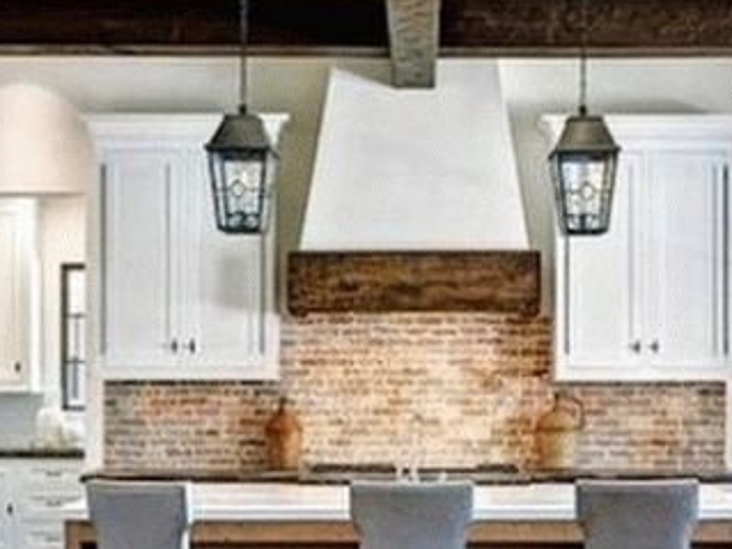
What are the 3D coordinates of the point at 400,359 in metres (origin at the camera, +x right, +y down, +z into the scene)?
(0.20, 0.50, 8.35)

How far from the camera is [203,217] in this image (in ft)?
26.8

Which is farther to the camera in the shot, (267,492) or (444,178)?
(444,178)

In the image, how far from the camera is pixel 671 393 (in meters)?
8.27

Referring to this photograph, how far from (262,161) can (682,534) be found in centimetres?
227

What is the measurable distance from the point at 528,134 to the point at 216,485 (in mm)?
3013

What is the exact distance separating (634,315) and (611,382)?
0.44m

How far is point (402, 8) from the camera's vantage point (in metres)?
6.01

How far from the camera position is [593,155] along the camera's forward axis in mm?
5872

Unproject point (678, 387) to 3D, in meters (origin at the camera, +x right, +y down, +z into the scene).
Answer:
(1.82, 0.65, 8.27)

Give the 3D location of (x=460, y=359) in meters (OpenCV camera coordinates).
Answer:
(0.55, 0.50, 8.33)

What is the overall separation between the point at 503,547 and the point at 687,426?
2.91 m

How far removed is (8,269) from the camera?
10.5 metres

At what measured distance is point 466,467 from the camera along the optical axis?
27.1 ft

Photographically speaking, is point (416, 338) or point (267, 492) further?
point (416, 338)

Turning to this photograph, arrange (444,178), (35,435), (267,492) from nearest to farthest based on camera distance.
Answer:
(267,492)
(444,178)
(35,435)

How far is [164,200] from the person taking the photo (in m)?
8.20

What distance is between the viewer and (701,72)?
27.5ft

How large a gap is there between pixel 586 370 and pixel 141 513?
361 centimetres

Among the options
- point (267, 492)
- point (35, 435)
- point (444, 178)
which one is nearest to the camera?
point (267, 492)

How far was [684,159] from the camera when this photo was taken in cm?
809

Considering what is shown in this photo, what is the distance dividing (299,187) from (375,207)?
0.65m

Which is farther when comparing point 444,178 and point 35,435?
point 35,435
